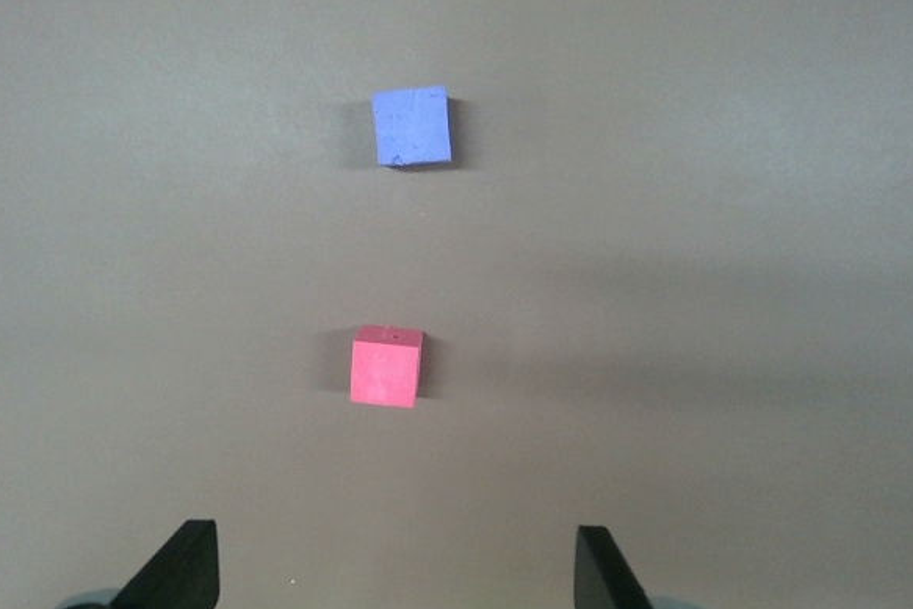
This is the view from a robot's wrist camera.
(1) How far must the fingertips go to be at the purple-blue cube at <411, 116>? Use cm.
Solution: My estimate: 41.6 centimetres.
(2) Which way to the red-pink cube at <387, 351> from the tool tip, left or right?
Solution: I'd say left.
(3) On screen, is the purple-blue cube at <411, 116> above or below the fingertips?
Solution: The purple-blue cube at <411, 116> appears above the fingertips in the photo.
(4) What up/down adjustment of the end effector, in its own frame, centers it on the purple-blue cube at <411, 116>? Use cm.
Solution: Move the gripper 21.0 centimetres up.
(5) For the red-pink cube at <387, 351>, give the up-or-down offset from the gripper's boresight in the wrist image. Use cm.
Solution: Moving 0.9 centimetres up aligns it.
